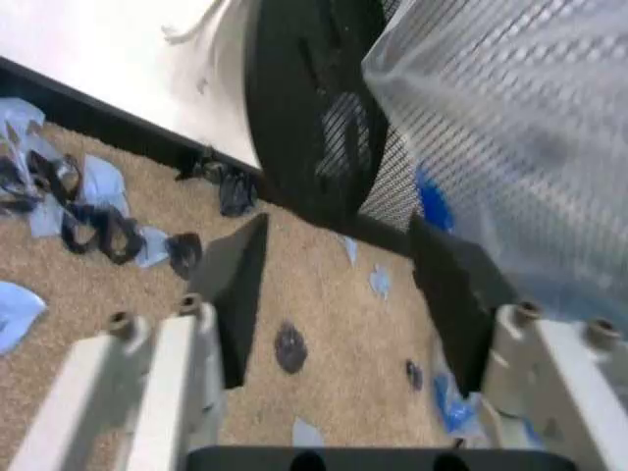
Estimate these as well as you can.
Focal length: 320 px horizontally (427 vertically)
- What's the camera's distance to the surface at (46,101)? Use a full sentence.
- The camera depth at the surface at (46,101) is 38.6 centimetres.
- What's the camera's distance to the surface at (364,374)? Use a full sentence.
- The camera depth at the surface at (364,374) is 60.1 centimetres.
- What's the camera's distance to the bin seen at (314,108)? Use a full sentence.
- The camera depth at the bin seen at (314,108) is 28.6 centimetres.
